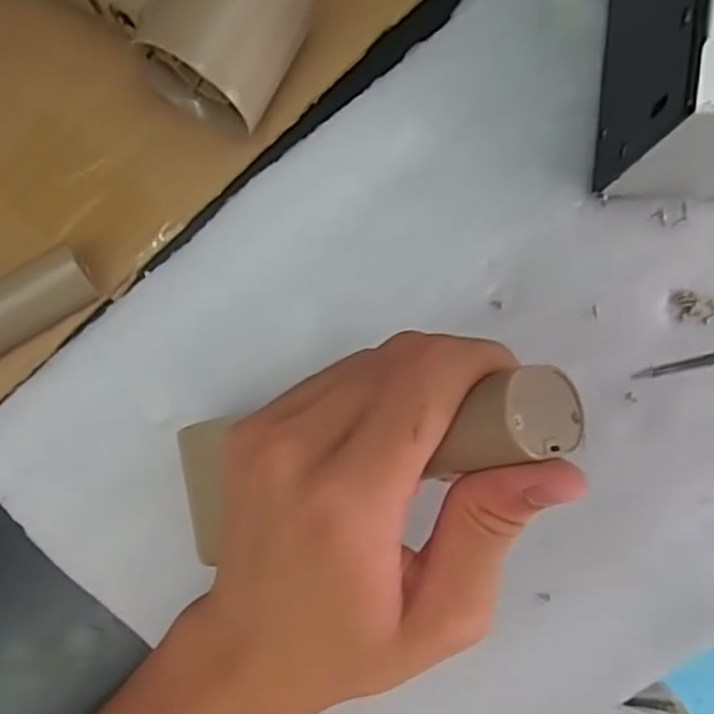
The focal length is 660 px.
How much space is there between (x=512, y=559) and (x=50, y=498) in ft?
0.699

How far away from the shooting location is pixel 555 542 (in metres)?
0.293

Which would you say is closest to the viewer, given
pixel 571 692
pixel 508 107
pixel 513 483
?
pixel 513 483

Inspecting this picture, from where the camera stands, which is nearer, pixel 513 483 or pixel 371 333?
pixel 513 483

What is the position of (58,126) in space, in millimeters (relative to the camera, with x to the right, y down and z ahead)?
(-138, -105, 304)

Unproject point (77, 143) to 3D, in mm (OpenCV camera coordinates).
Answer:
(-130, -97, 304)

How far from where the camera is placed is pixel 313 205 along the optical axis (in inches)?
11.89

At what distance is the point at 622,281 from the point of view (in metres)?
0.303

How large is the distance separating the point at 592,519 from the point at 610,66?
0.610ft

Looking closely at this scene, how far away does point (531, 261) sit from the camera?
307mm

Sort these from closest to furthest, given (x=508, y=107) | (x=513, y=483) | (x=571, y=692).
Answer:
(x=513, y=483), (x=571, y=692), (x=508, y=107)

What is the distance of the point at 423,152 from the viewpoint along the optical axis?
12.15 inches

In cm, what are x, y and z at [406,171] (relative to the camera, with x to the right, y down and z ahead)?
(1.8, -7.7, 30.7)

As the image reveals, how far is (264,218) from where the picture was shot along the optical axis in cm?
30.2

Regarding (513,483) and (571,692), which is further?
(571,692)

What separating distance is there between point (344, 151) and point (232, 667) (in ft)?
0.717

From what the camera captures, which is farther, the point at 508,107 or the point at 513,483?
the point at 508,107

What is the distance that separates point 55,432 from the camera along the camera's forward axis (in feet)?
0.953

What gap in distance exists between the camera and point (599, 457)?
0.303m

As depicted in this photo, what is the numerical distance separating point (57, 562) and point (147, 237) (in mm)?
158

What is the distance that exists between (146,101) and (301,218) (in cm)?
8.9

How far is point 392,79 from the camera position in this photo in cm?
31.0

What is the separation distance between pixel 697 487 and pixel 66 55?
0.334m
